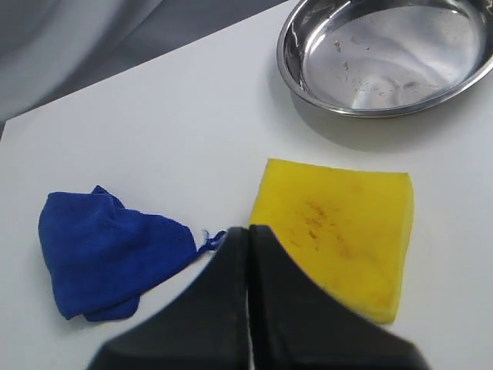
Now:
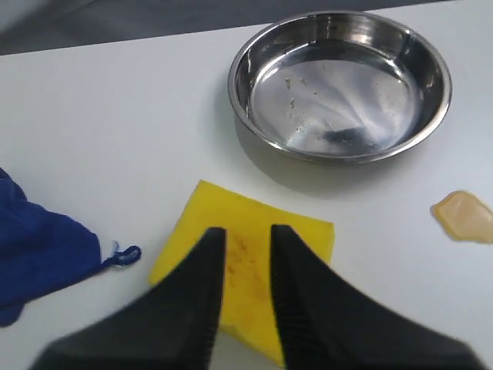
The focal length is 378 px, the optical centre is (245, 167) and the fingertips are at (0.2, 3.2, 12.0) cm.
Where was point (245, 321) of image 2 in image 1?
[334, 279]
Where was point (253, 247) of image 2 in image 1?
[331, 211]
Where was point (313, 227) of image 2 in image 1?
[387, 181]
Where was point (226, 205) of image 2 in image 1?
[298, 176]
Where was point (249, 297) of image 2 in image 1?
[335, 258]
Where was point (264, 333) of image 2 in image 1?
[354, 289]
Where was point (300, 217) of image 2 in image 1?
[373, 174]
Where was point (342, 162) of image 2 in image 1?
[409, 111]
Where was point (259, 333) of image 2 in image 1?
[349, 289]
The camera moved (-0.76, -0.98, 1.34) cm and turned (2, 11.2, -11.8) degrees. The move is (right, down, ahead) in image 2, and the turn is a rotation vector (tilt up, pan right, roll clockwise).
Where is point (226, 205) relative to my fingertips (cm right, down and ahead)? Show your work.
Same point in image 1: (298, 176)
Lens distortion: small
With the camera's turn undone = (298, 176) rotated by (-2, -11.2, 11.8) degrees = (220, 192)
Shift in y = 192 - 205 = -13 px
Pixels from centre = 192 - 167 = 25 px
Depth = (focal length × move down - pixels from centre × move ahead) / shift = (378 × (-0.98) - 25 × 1.34) / (-13) = (-370.44 - 33.5) / (-13) = -403.94 / (-13) = 31.1 cm
Right of the camera = (x - centre x) × depth / focal length = (226 - 245) × 31.1 / 378 = -1.6 cm
Down from the camera = (y - centre y) × depth / focal length = (205 - 167) × 31.1 / 378 = 3.1 cm
From the fingertips = (right, down, depth) - fingertips = (-1.6, 3.1, 31.1) - (0.2, 3.2, 12.0) = (-1.8, -0.1, 19.1) cm
Between the fingers? no
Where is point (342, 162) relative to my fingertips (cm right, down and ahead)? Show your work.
Same point in image 1: (409, 111)
Lens distortion: small, but there's too little parallax to triangulate reliably
Estimated depth ≈ 36.5 cm
Right of the camera = (x - centre x) × depth / focal length = (342 - 245) × 36.5 / 378 = 9.4 cm
Down from the camera = (y - centre y) × depth / focal length = (162 - 167) × 36.5 / 378 = -0.5 cm
From the fingertips = (right, down, depth) - fingertips = (9.4, -0.5, 36.5) - (0.2, 3.2, 12.0) = (9.2, -3.7, 24.5) cm
Between the fingers? no
